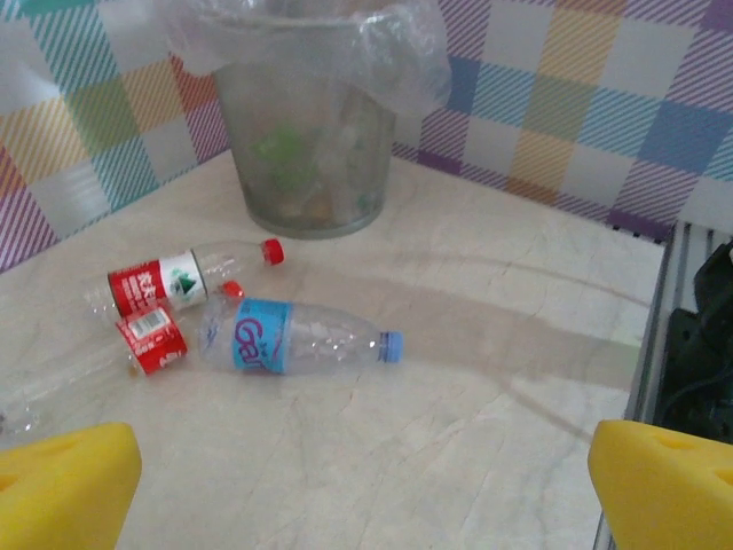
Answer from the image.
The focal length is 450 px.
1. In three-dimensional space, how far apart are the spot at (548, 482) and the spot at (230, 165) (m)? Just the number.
0.658
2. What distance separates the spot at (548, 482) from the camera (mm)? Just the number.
386
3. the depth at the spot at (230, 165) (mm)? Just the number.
771
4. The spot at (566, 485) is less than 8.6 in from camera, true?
Nope.
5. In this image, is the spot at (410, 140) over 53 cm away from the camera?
Yep.
